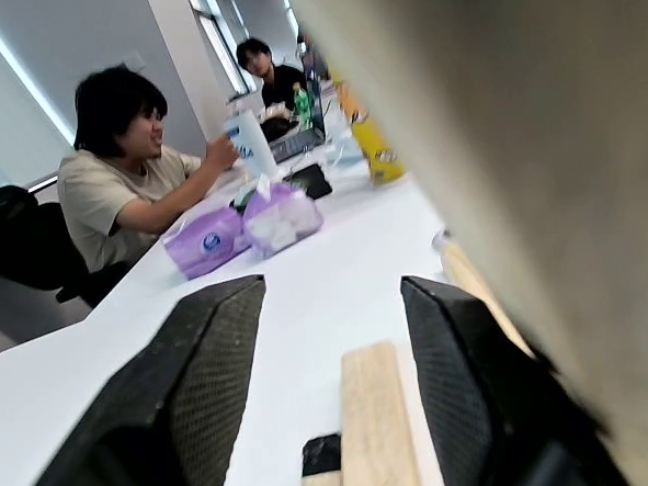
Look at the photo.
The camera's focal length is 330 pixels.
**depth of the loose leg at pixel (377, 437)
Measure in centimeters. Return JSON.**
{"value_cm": 17}

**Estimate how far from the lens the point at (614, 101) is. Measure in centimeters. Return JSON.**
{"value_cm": 5}

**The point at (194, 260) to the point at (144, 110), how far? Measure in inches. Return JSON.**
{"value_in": 30}

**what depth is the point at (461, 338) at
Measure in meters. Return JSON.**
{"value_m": 0.06}

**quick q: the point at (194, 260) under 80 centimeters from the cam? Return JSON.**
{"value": true}

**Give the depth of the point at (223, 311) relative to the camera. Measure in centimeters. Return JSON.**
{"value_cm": 7}

